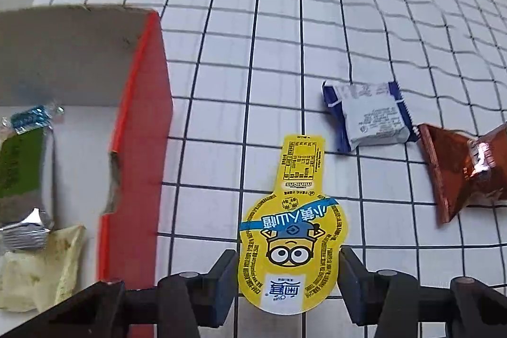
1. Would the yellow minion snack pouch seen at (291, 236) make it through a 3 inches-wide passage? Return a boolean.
true
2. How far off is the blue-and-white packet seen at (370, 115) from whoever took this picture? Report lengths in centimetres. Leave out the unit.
28.4
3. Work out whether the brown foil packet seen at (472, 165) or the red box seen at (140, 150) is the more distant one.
brown foil packet
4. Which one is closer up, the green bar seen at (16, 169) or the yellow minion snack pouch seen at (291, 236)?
yellow minion snack pouch
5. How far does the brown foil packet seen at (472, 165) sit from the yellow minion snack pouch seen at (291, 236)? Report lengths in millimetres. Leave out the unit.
183
